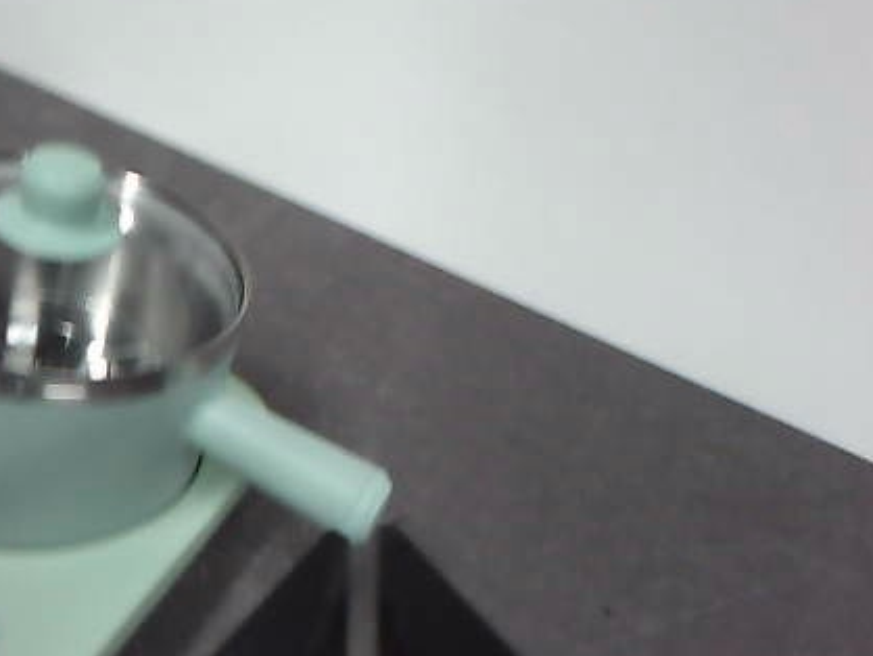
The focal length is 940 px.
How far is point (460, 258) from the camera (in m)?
0.787
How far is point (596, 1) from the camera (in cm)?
67.1
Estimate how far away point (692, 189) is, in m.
0.702
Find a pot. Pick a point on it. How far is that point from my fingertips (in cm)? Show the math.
Where the fingertips would meet: pixel (366, 561), depth ~ 12.3 cm
Pot: pixel (34, 312), depth ~ 40.8 cm
Forward = object depth - fingertip depth = 40.8 - 12.3 = 28.5 cm
Right of the fingertips ~ -14.2 cm
Down from the fingertips ~ -4.0 cm
Straight-line distance = sqrt(forward**2 + right**2 + down**2) = sqrt(28.5**2 + (-14.2)**2 + (-4.0)**2) = 32.1 cm
